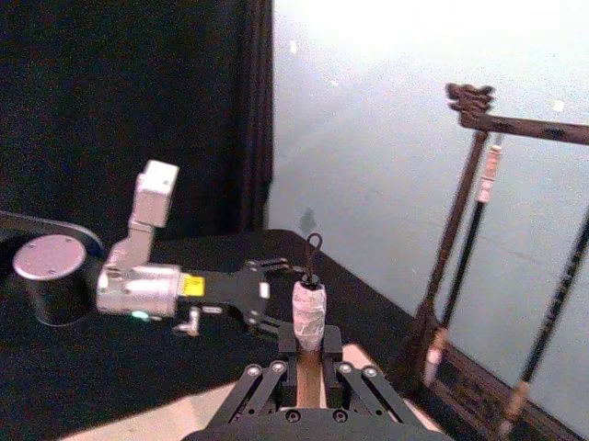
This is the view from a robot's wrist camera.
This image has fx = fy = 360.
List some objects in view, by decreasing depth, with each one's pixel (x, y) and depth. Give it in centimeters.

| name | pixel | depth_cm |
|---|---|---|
| black curtain | [91, 92] | 78.0 |
| black cylinder | [52, 269] | 33.1 |

